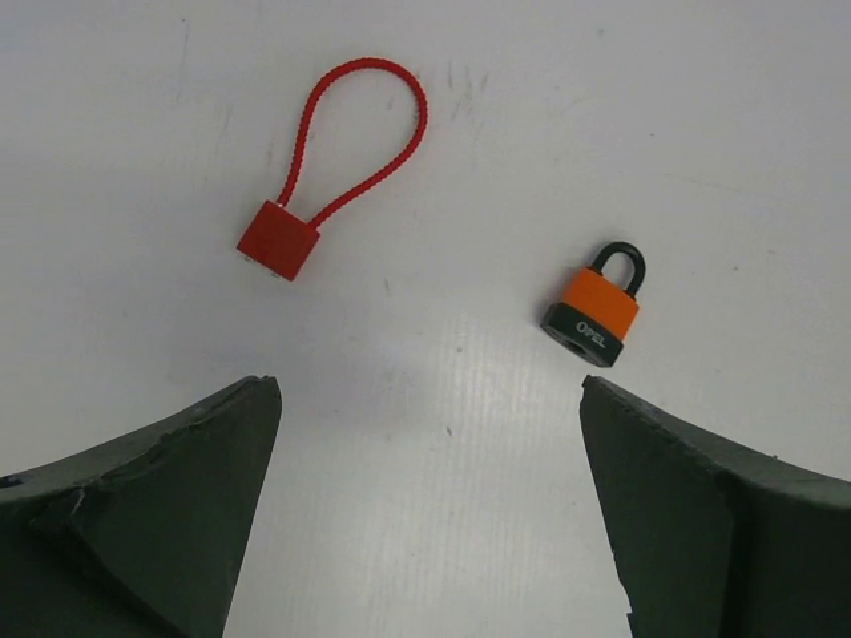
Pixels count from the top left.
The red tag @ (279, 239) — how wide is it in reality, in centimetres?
Just about 3.2 cm.
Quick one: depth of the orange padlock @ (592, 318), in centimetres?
28.8 cm from the camera.
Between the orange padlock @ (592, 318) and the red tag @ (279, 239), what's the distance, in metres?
0.173 m or so.
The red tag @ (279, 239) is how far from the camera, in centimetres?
The red tag @ (279, 239) sits about 26.8 cm away.
